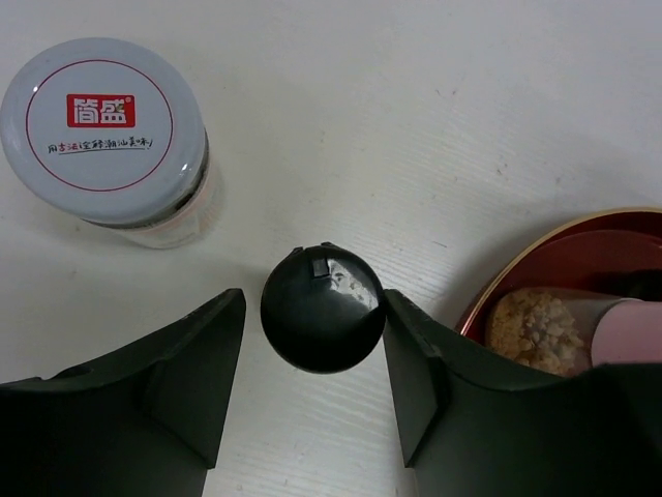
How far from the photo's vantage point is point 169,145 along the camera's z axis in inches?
5.24

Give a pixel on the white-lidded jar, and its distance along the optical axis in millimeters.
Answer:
[103, 129], 130 millimeters

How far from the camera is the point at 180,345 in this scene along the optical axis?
0.092 meters

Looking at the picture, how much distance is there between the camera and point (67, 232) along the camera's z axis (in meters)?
0.211

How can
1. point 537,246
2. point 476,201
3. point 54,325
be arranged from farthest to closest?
point 476,201 → point 537,246 → point 54,325

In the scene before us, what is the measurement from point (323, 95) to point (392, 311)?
0.549ft

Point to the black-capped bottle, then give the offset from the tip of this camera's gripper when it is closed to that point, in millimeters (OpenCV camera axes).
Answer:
(323, 308), offset (5, 0, -24)

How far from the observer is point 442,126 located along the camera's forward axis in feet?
0.841

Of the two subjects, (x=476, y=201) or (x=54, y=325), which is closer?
(x=54, y=325)

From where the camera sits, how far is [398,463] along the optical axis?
0.763ft

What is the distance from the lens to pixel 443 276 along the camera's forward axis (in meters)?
0.248

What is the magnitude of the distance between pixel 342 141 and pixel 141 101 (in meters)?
0.134

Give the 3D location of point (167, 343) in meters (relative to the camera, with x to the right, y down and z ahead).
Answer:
(-0.036, 0.020, 0.093)

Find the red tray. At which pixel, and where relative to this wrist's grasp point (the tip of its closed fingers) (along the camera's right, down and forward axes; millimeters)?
(548, 254), offset (148, -17, 106)

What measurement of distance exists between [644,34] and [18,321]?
0.445 metres

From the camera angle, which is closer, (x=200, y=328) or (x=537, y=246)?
(x=200, y=328)

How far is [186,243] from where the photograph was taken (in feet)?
0.728

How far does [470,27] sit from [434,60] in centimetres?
3.7

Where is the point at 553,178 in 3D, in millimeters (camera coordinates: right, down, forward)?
(155, -51, 268)

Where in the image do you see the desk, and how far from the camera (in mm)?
(465,104), 261 mm

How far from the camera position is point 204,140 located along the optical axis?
0.141 m
